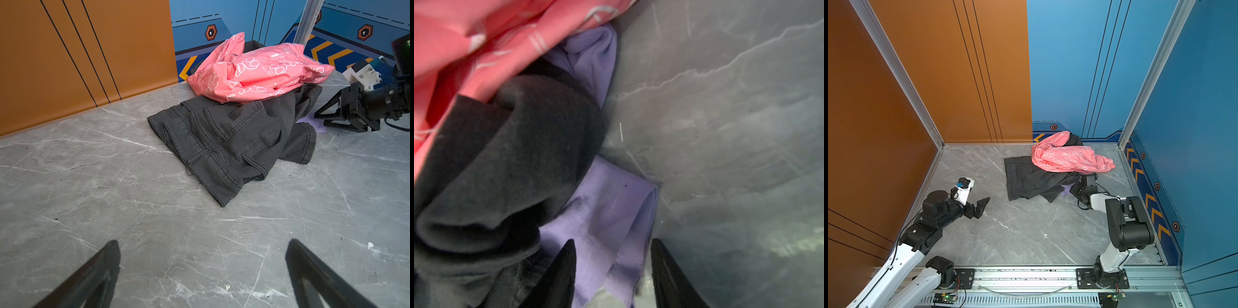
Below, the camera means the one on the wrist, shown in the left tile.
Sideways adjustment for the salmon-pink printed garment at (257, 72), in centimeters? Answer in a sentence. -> The lateral shift required before the jaws line up with the salmon-pink printed garment at (257, 72) is 13.1 centimeters to the right.
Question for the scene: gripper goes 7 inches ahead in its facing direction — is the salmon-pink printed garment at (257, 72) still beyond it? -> yes
